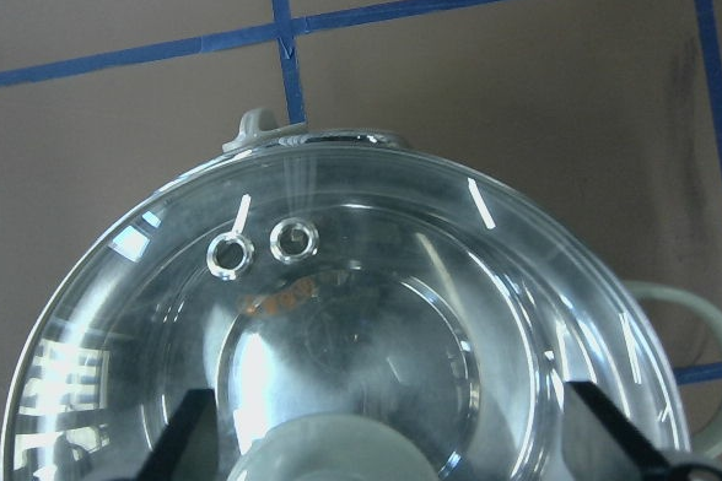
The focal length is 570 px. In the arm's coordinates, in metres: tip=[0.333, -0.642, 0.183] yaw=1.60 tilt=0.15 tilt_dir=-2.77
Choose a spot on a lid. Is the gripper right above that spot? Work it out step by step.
Lid: pixel (313, 275)
Spot straight below the gripper: (381, 316)
Gap right in the picture ≈ -0.032 m
Gap up in the picture ≈ 0.022 m
Picture right, in the arm's axes = (cos(yaw), sin(yaw)) = (cos(1.60), sin(1.60)) = (-0.029, 1.000)
Picture up, in the arm's axes = (-sin(yaw), cos(yaw)) = (-1.000, -0.029)
Move = gap right × picture right + gap up × picture up = -0.032 × (-0.029, 1.000) + 0.022 × (-1.000, -0.029) = (-0.021, -0.033) m
New position = tip + move = (0.333, -0.642) + (-0.021, -0.033) = (0.312, -0.675) m
Length of the move = √((-0.021)² + (-0.033)²) = 0.039 m
Lined up (within 0.02 m)? 0.039 ≥ 0.02, so no
